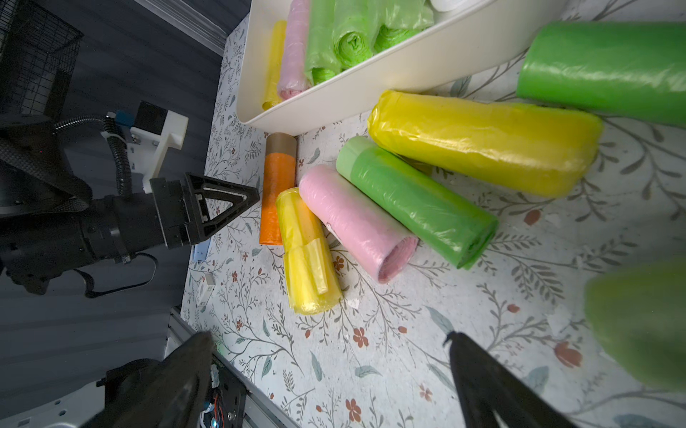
(1) Which direction, left or right, do you sweep the long roll located at (527, 147) to get it farther from the gripper, as the camera sees it?
Solution: right
(2) Sweeping the pink roll located at (377, 239) away from the long roll located at (527, 147) means moving it which way in the image, left or right?
Solution: left
(3) Hauling the green roll located at (611, 67) over to the pink roll located at (377, 239), which side of the green roll located at (611, 67) is the leading side, left or right?
Solution: left
(4) Ranking the objects by how close they appear to the image's bottom edge, closest first, does the long roll located at (527, 147) rank above the green roll located at (611, 67)?
Solution: yes
